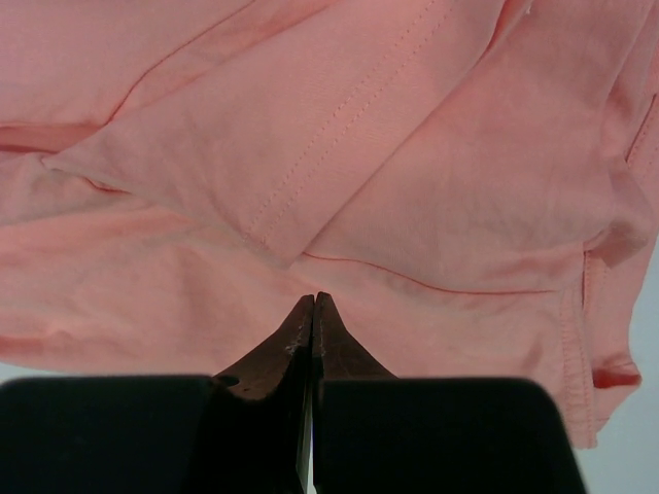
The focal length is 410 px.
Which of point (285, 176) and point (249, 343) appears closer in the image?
point (285, 176)

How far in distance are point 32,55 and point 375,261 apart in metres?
0.146

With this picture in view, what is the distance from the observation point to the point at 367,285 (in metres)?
0.184

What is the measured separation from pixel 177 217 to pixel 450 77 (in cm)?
11.9

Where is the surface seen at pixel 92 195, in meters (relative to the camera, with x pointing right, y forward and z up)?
(-0.098, 0.164, 0.022)

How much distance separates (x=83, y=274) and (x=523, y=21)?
20.1cm

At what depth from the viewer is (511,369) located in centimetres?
19.3

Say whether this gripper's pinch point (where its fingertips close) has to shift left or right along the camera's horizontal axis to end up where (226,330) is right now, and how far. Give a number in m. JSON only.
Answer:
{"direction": "left", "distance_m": 0.045}

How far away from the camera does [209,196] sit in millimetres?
161

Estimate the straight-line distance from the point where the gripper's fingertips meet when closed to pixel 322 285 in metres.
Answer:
0.035

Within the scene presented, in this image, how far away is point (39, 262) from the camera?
0.584 feet

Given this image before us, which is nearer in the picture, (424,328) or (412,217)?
(412,217)

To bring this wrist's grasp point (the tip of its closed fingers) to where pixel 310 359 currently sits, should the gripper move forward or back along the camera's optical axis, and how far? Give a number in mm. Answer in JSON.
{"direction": "back", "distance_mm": 60}

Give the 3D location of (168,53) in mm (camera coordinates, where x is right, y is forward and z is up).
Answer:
(-56, 137, 67)

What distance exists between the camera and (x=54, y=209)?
166 mm

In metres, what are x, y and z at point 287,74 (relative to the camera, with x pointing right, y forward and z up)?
(-0.015, 0.139, 0.060)

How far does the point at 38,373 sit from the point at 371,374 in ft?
0.681

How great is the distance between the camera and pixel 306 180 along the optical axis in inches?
6.02

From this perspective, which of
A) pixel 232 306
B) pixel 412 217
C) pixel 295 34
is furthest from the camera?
pixel 232 306

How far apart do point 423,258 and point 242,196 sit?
0.077 metres

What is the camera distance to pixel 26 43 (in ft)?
0.450

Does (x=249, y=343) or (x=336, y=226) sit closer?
(x=336, y=226)

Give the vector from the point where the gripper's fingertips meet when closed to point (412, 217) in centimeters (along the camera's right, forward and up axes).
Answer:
(3.6, 0.7, 3.2)

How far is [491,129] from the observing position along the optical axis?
149 millimetres

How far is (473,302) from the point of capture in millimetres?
184

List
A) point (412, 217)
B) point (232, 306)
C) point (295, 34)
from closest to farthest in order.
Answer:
point (295, 34), point (412, 217), point (232, 306)
